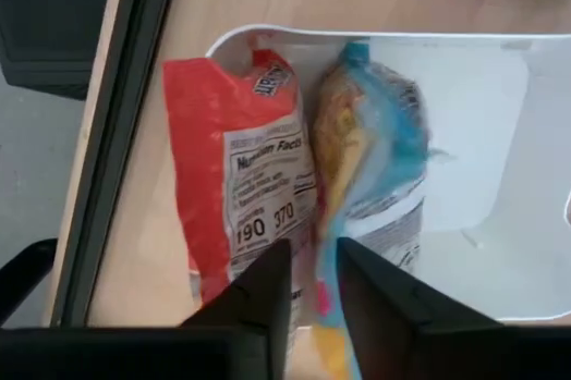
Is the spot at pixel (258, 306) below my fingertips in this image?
yes

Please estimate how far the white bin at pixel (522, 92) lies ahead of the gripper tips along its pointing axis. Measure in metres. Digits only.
0.13

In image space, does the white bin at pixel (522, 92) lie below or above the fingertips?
above

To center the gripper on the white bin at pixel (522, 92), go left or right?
right

